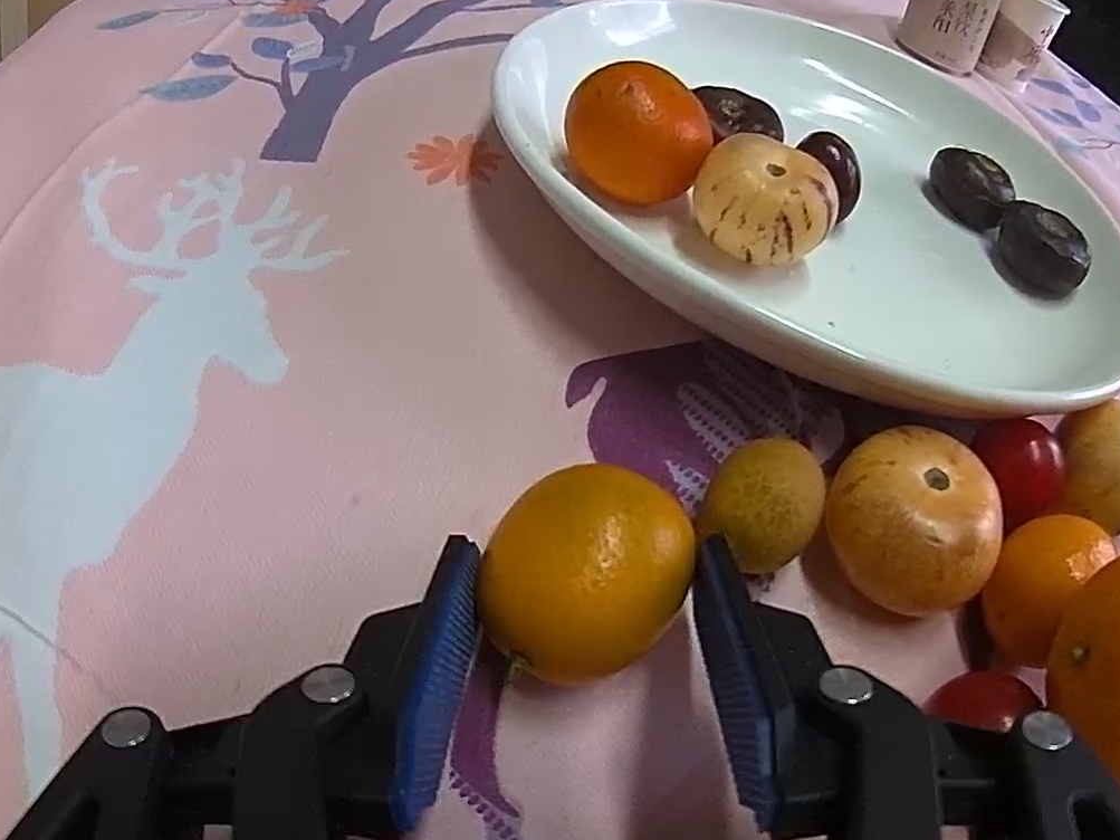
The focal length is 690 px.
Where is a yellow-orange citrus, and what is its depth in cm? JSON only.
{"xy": [586, 585], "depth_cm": 10.5}
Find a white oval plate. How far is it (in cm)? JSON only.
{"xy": [1020, 334], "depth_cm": 20.3}
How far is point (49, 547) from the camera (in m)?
0.115
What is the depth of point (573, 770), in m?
0.112
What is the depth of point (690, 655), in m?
0.129
